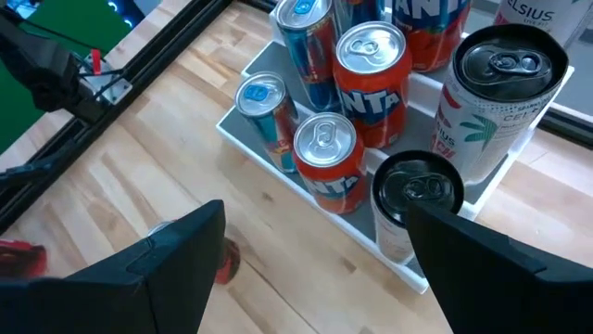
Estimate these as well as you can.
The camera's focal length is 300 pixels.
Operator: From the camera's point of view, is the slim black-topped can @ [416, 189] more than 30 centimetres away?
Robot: Nope.
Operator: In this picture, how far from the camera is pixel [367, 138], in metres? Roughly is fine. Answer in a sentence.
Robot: Pixel [367, 138] sits 0.31 metres from the camera.
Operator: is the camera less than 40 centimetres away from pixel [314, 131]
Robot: Yep.
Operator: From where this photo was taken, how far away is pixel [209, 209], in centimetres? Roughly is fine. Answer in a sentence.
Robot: Pixel [209, 209] sits 10 centimetres from the camera.
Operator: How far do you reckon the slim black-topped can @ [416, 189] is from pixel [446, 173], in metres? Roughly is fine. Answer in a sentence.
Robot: Pixel [446, 173] lies at a distance from the slim black-topped can @ [416, 189] of about 0.02 metres.
